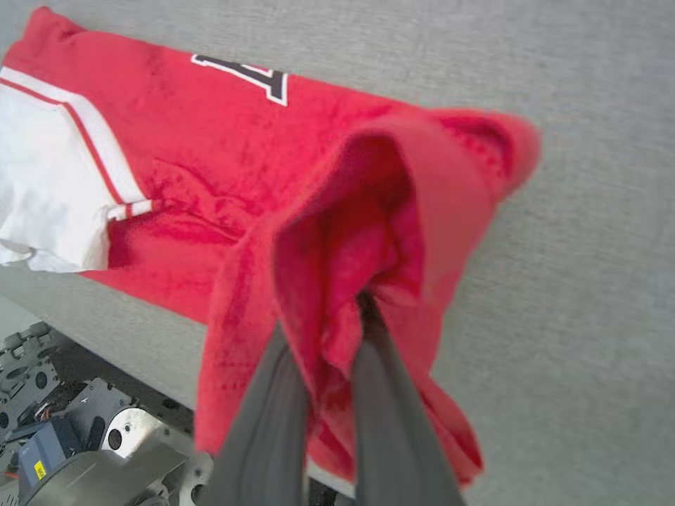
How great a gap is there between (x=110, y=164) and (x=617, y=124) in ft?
0.893

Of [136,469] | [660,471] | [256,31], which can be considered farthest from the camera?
[136,469]

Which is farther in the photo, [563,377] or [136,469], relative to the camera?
[136,469]

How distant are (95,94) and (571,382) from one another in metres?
0.314

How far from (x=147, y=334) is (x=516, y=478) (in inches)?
8.59

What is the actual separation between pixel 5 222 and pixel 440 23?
289mm

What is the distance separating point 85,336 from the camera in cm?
23.1

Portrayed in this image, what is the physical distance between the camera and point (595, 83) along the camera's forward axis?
0.156 m

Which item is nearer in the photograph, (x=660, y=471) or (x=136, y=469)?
(x=660, y=471)

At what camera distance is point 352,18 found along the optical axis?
18.3cm

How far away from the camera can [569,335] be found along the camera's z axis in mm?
154

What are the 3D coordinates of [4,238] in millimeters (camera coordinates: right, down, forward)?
(-216, -9, 208)

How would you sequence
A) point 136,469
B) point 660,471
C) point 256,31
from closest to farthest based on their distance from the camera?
point 660,471, point 256,31, point 136,469

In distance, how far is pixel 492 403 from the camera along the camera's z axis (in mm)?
161

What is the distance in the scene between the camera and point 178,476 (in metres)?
0.423

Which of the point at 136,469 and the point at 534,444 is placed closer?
the point at 534,444

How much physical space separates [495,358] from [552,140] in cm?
10.3

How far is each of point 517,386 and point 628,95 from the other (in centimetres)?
14.1

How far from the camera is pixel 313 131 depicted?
0.183 m

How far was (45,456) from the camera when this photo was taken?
458 millimetres

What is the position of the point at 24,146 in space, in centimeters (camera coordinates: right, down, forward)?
(-21.0, -7.2, 21.5)

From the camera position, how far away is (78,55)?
216 mm

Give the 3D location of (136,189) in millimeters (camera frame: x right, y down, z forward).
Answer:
(-122, -39, 203)
